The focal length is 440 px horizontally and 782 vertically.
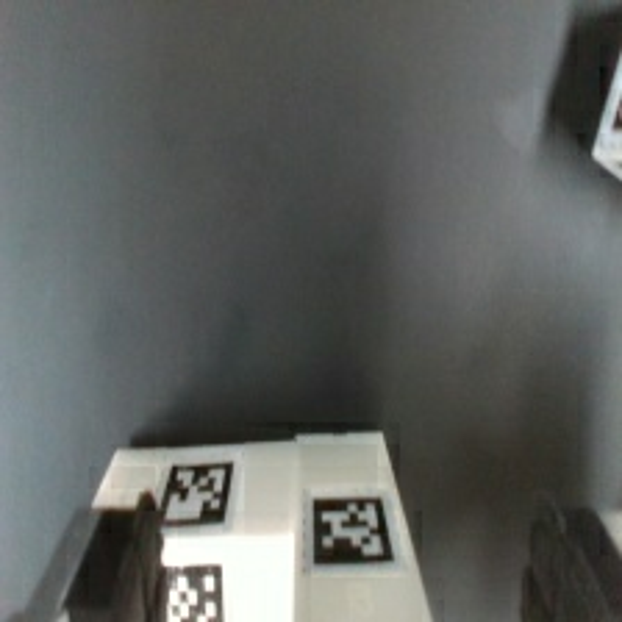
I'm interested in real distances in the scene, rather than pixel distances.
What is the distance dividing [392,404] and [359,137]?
0.171ft

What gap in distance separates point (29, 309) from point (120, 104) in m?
0.049

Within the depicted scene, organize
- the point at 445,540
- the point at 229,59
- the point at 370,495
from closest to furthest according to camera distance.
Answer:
the point at 370,495 < the point at 229,59 < the point at 445,540

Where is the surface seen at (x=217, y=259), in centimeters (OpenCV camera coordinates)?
(-3.2, -0.9, 14.3)

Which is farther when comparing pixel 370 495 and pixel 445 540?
pixel 445 540

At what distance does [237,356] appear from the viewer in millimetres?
147

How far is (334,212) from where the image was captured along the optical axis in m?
0.142

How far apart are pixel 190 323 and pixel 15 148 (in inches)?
2.39

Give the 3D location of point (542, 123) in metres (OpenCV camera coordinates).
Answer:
(0.073, -0.033, 0.141)

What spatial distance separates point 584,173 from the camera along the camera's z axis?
5.66 inches

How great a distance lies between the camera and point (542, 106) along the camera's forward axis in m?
0.141

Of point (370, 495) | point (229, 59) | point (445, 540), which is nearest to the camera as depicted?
point (370, 495)

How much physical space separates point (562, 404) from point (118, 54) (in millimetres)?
160

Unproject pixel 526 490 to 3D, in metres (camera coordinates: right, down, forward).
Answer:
(0.075, 0.037, 0.156)

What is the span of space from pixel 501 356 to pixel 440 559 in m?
0.046

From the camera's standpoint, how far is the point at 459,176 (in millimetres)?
142

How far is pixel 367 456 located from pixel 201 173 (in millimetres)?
72

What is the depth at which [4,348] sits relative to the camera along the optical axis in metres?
0.143

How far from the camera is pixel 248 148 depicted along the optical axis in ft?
0.456

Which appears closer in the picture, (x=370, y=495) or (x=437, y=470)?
(x=370, y=495)

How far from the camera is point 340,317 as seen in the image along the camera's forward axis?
0.147m

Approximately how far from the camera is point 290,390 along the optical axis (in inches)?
5.86
